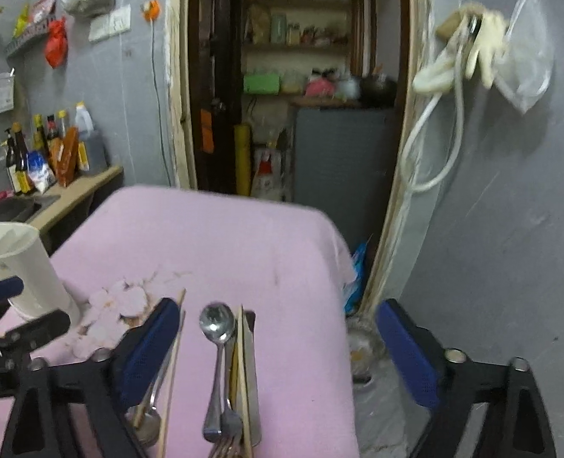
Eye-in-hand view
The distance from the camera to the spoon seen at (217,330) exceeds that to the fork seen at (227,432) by 94 millimeters.
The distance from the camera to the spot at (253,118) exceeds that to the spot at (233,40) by 595 millimeters.
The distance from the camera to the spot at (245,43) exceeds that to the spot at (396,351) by 1448 millimeters.
